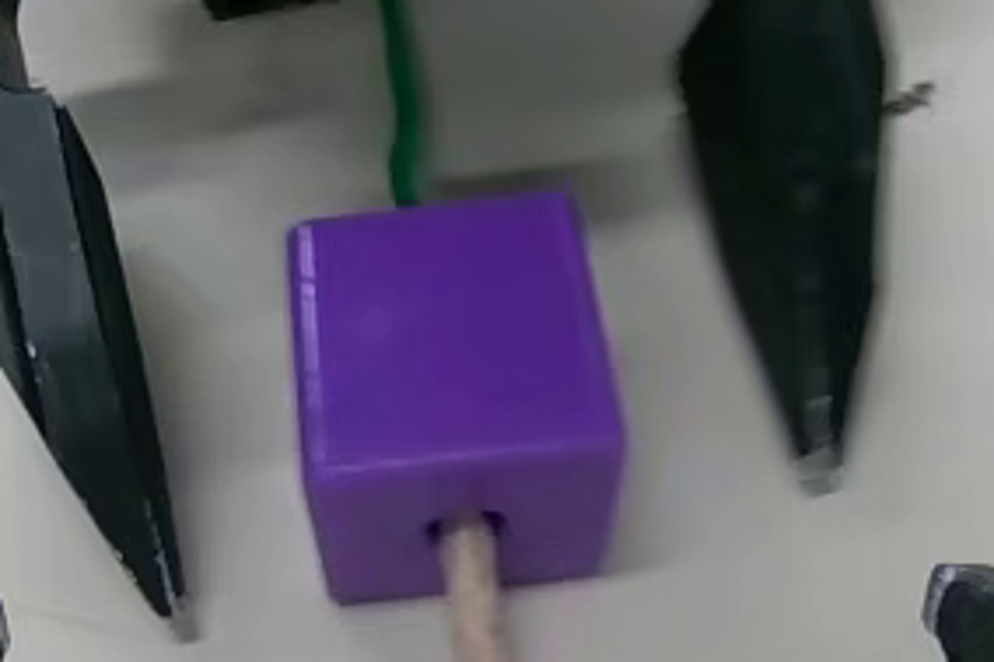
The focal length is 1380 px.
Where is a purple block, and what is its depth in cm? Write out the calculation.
Pixel: (453, 394)
Opposite edges: (297, 415), (610, 378)
Apparent size = √((610 − 297)² + (415 − 378)²) = 315 px
True size ≈ 2.8 cm
Distance = focal length × true size / apparent size = 1380 × 2.8 / 315 = 12.3 cm
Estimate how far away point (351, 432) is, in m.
0.123
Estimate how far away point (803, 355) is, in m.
0.137
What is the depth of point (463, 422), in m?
0.122
